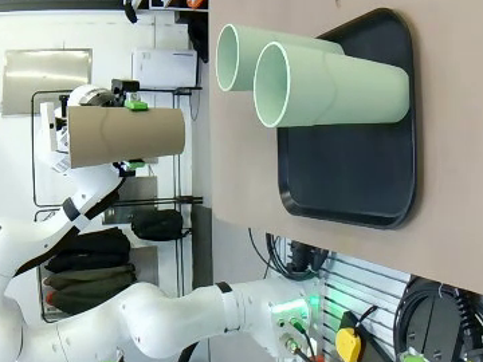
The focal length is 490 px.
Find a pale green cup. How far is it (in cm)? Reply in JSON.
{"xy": [306, 86], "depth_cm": 44.4}
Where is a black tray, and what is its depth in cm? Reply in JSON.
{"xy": [342, 173], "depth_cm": 65.6}
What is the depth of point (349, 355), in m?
0.868
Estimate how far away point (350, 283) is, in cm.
91.4
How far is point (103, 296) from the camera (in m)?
3.989
